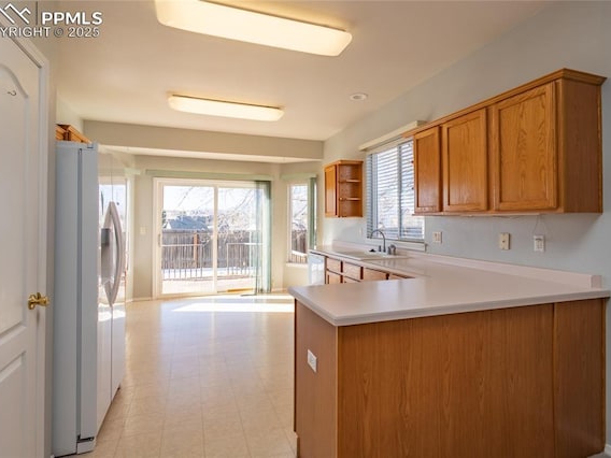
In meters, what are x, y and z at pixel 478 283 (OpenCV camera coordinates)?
(1.07, 0.33, 2.19)

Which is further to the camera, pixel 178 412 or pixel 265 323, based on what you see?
pixel 265 323

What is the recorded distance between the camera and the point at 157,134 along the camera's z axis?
200 inches

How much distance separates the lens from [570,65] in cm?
215

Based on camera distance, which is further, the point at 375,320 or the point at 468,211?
the point at 468,211

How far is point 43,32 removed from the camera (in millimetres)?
1822

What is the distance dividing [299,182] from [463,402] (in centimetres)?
519

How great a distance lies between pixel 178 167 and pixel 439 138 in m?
4.57

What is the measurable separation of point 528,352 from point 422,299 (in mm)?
621

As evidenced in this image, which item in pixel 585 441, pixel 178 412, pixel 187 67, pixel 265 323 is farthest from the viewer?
pixel 265 323

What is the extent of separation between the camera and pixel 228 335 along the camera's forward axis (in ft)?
13.5

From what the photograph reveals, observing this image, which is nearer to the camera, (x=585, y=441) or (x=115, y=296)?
(x=585, y=441)

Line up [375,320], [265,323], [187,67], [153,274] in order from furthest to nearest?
[153,274], [265,323], [187,67], [375,320]

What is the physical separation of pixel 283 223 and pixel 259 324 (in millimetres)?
2481

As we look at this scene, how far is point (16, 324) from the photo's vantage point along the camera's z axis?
5.05 feet

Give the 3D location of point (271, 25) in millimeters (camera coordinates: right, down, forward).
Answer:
(-215, -1300, 2291)

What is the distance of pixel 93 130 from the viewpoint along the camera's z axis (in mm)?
4799

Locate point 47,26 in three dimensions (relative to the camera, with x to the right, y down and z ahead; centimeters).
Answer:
(-137, -108, 193)

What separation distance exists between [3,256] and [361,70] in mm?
2903

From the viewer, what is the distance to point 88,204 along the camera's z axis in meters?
2.08

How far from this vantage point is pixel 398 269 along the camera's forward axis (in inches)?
114

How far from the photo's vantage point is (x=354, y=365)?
1488 millimetres

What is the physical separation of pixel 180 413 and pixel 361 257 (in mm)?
2152
